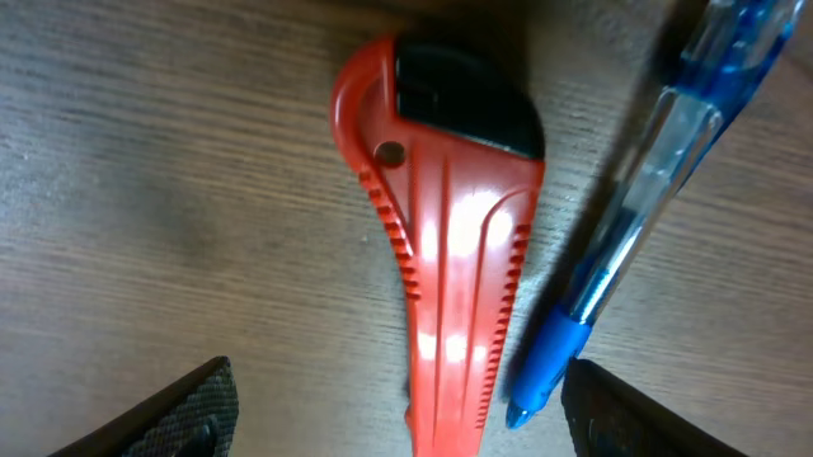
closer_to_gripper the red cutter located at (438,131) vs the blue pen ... The red cutter.
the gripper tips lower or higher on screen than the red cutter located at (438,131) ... Lower.
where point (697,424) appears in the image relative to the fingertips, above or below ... Below.
